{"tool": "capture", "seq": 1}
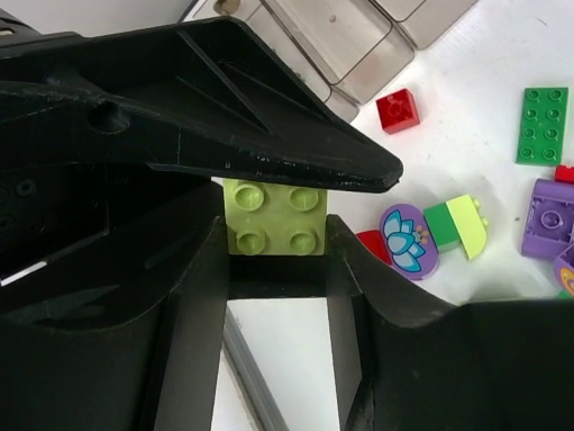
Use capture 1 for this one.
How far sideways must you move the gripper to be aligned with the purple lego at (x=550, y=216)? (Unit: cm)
Best guess: 19.6 centimeters right.
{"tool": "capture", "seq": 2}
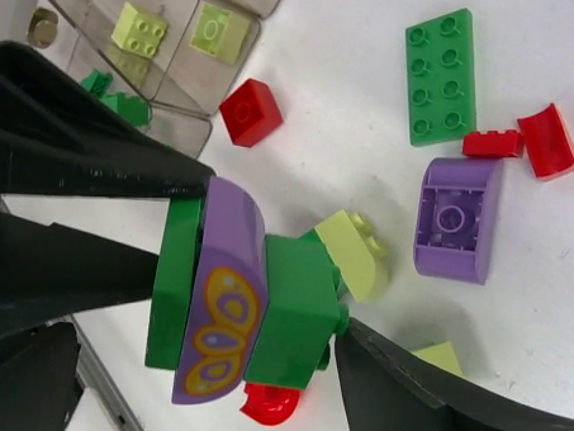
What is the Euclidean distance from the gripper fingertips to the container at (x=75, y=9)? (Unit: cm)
Roughly 38.6 centimeters.
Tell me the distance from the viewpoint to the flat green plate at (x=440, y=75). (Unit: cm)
Approximately 25.5 centimeters.
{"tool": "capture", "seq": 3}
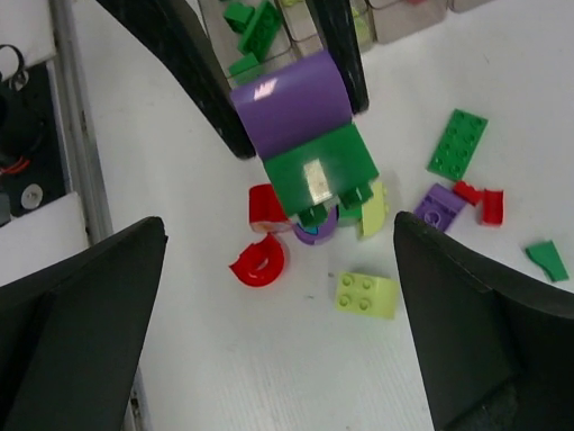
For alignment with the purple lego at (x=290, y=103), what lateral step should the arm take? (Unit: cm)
Probably 0.4 centimeters right.
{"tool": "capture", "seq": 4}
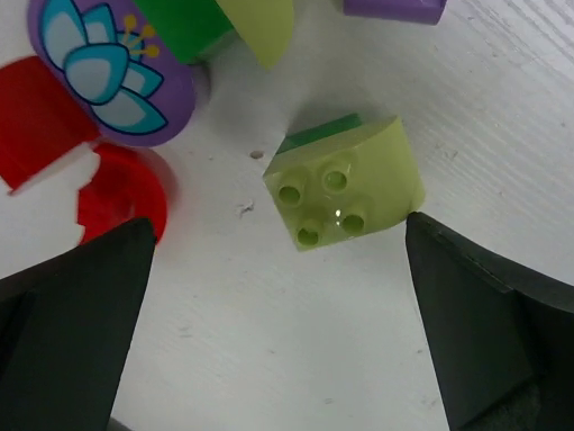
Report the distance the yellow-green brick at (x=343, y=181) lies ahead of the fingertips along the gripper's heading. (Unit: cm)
0.7 centimeters ahead.
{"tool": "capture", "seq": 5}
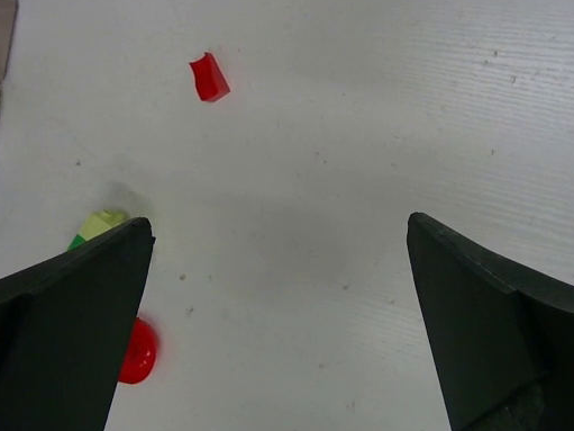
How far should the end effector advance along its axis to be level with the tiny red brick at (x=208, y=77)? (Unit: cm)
Approx. 16.5 centimeters.
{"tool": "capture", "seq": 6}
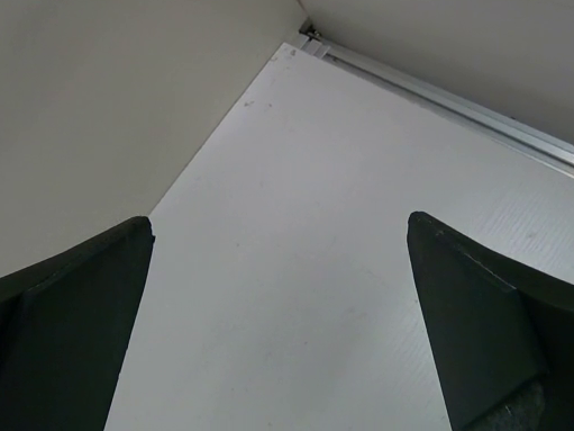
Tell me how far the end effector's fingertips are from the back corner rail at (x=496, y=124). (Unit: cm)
I estimate 39.0 centimeters.
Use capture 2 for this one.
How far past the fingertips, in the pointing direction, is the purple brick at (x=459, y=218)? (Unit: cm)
Close to 9.1 centimeters.
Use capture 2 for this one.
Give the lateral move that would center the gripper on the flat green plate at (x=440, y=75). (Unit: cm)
11.8 centimeters right, approximately.
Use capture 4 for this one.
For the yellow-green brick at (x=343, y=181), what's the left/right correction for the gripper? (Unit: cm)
2.1 centimeters right or so.
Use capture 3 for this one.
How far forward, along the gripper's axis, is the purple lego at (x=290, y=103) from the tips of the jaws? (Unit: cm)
Around 1.8 centimeters to go.
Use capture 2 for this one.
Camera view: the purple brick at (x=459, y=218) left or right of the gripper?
Right.
